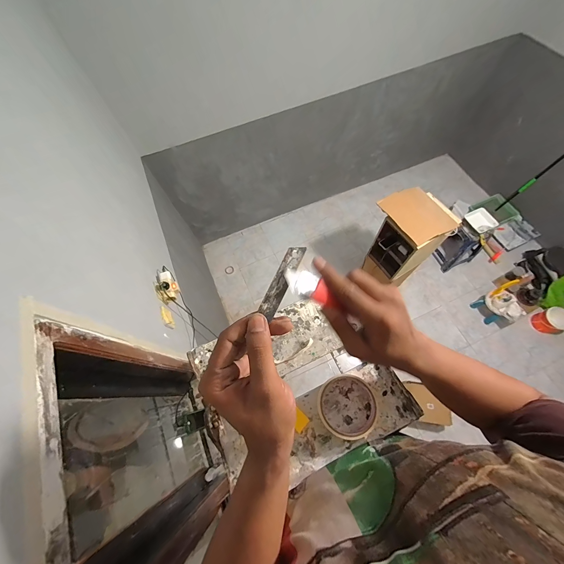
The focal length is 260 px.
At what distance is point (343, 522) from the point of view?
264 mm

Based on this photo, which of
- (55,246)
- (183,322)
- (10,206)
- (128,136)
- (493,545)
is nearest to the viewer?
(493,545)

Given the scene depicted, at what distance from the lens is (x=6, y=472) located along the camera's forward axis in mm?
303

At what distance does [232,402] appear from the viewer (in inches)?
8.99

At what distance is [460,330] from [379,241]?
118.4 cm

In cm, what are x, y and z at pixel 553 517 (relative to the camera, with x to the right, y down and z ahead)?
(19.5, 16.9, 18.5)

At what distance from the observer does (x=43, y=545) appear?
31.0 centimetres

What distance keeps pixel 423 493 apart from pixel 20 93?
113.7cm

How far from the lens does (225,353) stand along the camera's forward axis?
237 mm

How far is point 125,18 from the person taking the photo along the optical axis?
117.1cm

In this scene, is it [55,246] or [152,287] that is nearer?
[55,246]

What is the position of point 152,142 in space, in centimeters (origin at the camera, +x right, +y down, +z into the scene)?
(-78.6, -84.3, 155.7)

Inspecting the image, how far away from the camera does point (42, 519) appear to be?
1.054 ft

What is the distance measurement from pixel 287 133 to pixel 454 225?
1343mm

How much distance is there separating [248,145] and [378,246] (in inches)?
49.06

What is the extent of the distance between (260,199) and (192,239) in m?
0.745

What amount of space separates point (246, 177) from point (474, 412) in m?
2.192

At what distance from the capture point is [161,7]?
1.131 m

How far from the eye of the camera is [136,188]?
4.105 ft

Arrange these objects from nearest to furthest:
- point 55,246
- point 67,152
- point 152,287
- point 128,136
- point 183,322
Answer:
point 55,246, point 67,152, point 152,287, point 183,322, point 128,136

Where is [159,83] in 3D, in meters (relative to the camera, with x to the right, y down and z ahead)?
(-0.645, -1.044, 1.350)

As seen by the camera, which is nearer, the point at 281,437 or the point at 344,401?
the point at 281,437

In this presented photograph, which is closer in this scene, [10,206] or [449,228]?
[10,206]
